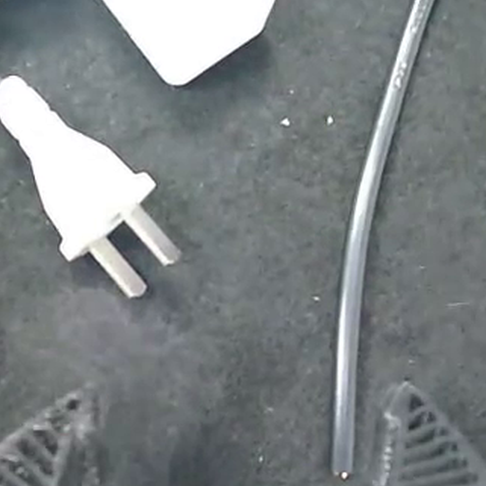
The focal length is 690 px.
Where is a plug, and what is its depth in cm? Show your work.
Position in the image: (90, 191)
Edges: (51, 221), (107, 147)
Span in the image = sqrt((107 - 51)^2 + (221 - 147)^2) = 93 px
Physical span ≈ 2.0 cm
Depth = focal length * physical span / span in the image = 690 * 2.0 / 93 = 14.8 cm
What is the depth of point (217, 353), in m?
0.155
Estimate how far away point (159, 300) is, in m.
0.157
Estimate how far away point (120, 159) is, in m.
0.161
